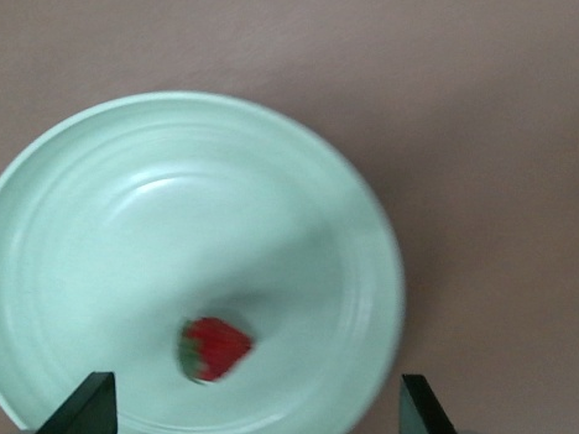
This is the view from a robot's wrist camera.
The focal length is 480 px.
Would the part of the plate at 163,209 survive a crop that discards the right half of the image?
yes
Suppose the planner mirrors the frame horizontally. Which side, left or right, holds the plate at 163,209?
right
